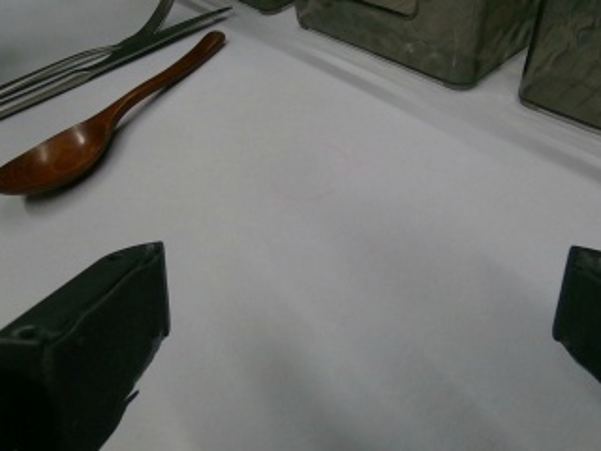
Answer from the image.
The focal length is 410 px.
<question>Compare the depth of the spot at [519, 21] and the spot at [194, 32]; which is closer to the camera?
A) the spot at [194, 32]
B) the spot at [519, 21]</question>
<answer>B) the spot at [519, 21]</answer>
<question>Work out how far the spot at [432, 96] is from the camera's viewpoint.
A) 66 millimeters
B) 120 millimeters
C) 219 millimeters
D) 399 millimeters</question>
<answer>C) 219 millimeters</answer>
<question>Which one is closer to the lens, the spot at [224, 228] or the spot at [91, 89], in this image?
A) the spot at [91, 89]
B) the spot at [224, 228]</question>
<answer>B) the spot at [224, 228]</answer>
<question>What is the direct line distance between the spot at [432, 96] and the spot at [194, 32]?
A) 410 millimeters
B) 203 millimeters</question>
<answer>B) 203 millimeters</answer>
